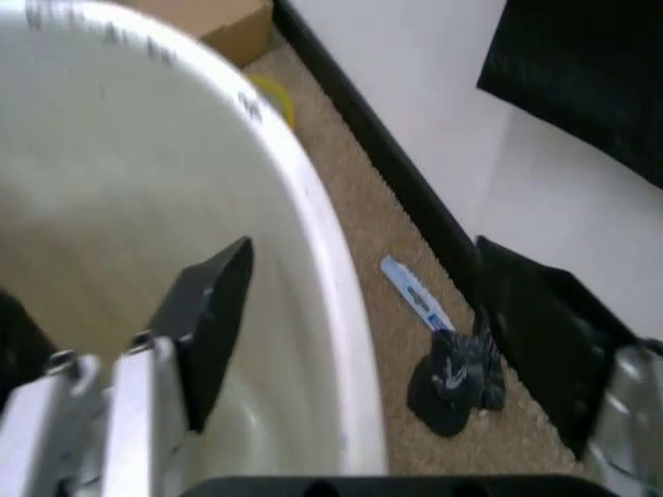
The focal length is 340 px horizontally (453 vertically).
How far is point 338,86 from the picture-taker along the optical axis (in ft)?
1.561

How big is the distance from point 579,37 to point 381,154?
25.3cm

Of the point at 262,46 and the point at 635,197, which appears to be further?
the point at 262,46

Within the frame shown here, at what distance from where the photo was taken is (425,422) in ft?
1.095

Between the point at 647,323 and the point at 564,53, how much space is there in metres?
0.170

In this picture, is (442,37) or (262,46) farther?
(262,46)

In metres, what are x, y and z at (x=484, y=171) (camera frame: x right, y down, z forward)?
(0.153, -0.057, 0.329)

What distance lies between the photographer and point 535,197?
0.967ft

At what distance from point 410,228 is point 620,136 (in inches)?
8.89

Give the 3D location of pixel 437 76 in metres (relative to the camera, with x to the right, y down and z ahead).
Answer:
(0.109, -0.129, 0.336)

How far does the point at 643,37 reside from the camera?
0.582 ft

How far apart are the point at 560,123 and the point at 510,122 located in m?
0.061

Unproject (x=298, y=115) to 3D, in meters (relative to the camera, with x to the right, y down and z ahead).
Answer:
(-0.042, -0.144, 0.485)

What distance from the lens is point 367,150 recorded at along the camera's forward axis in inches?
17.96

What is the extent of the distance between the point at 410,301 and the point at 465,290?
6.4 cm

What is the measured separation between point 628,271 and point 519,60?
0.488 ft

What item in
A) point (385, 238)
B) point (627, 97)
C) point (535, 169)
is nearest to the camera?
point (627, 97)

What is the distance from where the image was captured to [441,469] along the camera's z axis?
32.5cm

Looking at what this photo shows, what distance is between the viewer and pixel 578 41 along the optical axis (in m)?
0.197

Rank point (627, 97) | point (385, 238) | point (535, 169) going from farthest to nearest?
point (385, 238) > point (535, 169) > point (627, 97)

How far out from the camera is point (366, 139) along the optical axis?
1.488 ft

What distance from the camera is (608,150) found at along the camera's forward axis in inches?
8.60

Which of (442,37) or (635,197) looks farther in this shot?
(442,37)
